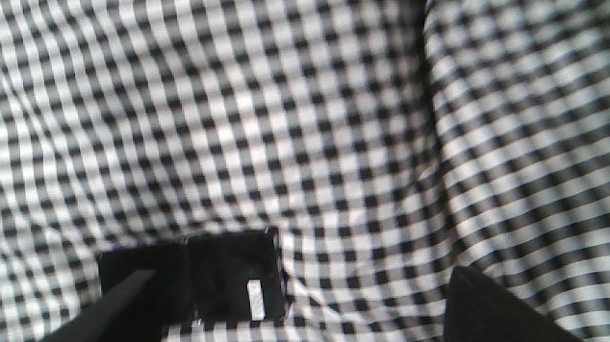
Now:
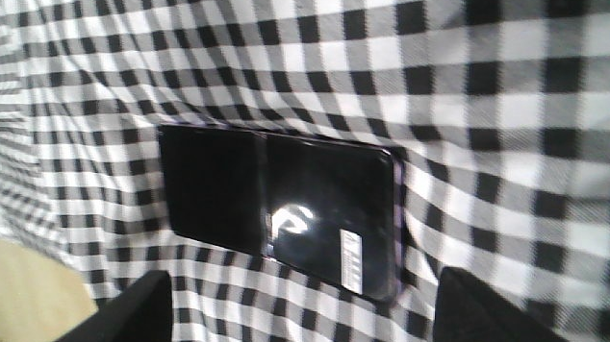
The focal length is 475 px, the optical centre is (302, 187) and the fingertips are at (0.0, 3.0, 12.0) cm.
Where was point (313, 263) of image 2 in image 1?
[230, 310]
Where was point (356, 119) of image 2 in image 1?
[251, 216]
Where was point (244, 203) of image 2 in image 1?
[174, 289]
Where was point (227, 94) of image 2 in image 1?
[163, 219]
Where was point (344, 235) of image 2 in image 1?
[249, 287]
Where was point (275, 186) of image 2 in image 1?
[197, 271]
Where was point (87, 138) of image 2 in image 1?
[37, 274]
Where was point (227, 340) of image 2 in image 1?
out of view
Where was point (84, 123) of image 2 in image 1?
[35, 263]
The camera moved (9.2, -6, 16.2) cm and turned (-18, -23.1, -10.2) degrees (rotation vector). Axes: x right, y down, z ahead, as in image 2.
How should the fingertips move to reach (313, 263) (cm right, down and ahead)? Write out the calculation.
In image 1: (230, 310)
Lens distortion: small
With the camera's turn undone = (230, 310) rotated by (18, 23.1, 10.2) degrees = (417, 160)
Disparity in x = 417 - 313 = 104 px
Pixels from centre = 417 - 302 = 115 px
Depth = (focal length · move right - pixels from centre · move ahead) / disparity = (475 · 9.2 - 115 · 16.2) / 104 = (4370 - 1863) / 104 = 2507 / 104 = 24.1 cm
Right of the camera = (x - centre x) · depth / focal length = (313 - 302) · 24.1 / 475 = 0.6 cm
Down from the camera = (y - centre y) · depth / focal length = (263 - 187) · 24.1 / 475 = 3.9 cm
Offset = (right, down, depth) - fingertips = (0.6, 3.9, 24.1) - (0.0, 3.0, 12.0) = (0.6, 0.9, 12.1) cm
Between the fingers? no
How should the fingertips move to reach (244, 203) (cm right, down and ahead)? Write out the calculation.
In image 1: (174, 289)
Lens distortion: small
With the camera's turn undone = (174, 289) rotated by (18, 23.1, 10.2) degrees = (368, 130)
Disparity in x = 368 - 244 = 124 px
Pixels from centre = 368 - 302 = 66 px
Depth = (focal length · move right - pixels from centre · move ahead) / disparity = (475 · 9.2 - 66 · 16.2) / 124 = (4370 - 1069.2) / 124 = 3300.8 / 124 = 26.6 cm
Right of the camera = (x - centre x) · depth / focal length = (244 - 302) · 26.6 / 475 = -3.2 cm
Down from the camera = (y - centre y) · depth / focal length = (203 - 187) · 26.6 / 475 = 0.9 cm
Offset = (right, down, depth) - fingertips = (-3.2, 0.9, 26.6) - (0.0, 3.0, 12.0) = (-3.2, -2.1, 14.6) cm
Between the fingers? no
